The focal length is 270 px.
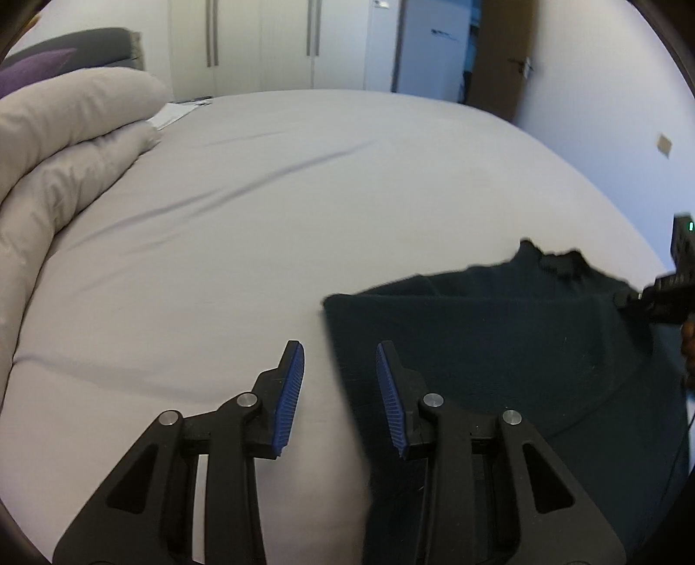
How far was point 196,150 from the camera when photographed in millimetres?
440

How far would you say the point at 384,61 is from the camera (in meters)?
1.765

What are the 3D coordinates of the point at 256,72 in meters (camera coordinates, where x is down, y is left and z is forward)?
(-1.592, 0.642, 1.514)

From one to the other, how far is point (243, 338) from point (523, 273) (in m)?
0.252

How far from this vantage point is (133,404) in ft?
0.424

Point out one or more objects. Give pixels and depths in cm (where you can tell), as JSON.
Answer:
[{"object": "folded duvet", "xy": [65, 144]}, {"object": "bed", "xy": [347, 196], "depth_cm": 30.8}]

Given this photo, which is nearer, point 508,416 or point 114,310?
point 508,416

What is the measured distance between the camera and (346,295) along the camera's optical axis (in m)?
0.193

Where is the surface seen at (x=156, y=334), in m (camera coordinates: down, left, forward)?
(0.041, 0.143, 0.171)

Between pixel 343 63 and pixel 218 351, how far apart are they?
2.208 meters

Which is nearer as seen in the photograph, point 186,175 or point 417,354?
point 417,354

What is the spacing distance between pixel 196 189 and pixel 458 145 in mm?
523

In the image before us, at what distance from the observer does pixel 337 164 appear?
1.223 ft

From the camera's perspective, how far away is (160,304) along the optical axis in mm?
191

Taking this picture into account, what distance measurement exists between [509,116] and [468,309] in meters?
2.336

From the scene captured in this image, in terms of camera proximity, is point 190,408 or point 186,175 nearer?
point 190,408

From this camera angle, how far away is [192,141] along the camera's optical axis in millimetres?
492

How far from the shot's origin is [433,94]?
2.552m
